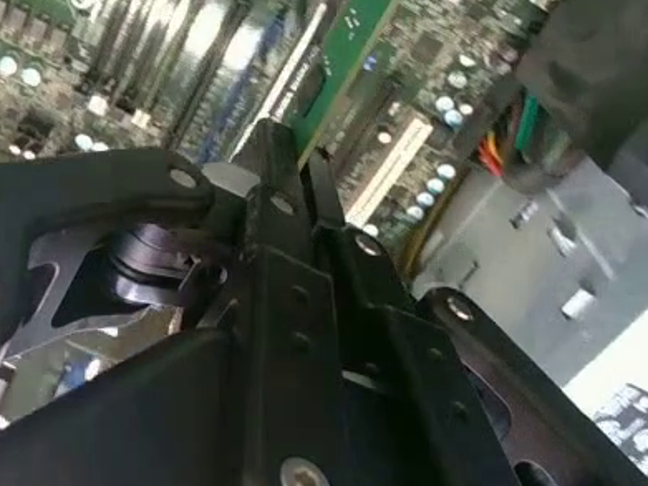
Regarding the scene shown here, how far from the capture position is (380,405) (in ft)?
0.314

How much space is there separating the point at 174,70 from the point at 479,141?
0.148m

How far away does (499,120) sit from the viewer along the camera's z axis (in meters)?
0.308

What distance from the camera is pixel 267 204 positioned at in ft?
0.416

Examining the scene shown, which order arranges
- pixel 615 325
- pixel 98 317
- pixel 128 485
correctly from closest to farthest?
pixel 128 485 < pixel 98 317 < pixel 615 325

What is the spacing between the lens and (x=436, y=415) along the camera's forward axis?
0.087 meters

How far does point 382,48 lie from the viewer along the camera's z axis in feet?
1.013

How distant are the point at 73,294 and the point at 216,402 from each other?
3.8 centimetres

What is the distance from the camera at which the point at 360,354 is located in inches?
4.32

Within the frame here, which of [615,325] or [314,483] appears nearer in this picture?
[314,483]

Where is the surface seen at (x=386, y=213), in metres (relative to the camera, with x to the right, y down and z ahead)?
(0.032, -0.016, 0.351)

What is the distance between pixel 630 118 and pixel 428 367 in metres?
0.156

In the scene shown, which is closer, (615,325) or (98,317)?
(98,317)

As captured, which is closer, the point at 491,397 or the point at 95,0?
the point at 491,397

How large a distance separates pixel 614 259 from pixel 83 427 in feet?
0.676

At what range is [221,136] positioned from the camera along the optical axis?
1.078 ft

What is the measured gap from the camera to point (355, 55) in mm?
156

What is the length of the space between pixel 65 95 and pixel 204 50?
0.075 m

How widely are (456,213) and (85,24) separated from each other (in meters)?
0.205

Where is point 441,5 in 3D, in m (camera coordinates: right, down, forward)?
(0.053, -0.108, 0.300)

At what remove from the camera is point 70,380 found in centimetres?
25.5

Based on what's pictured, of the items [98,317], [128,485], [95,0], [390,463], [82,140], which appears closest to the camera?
[128,485]

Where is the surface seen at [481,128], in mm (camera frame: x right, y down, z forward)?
(72, -53, 311)
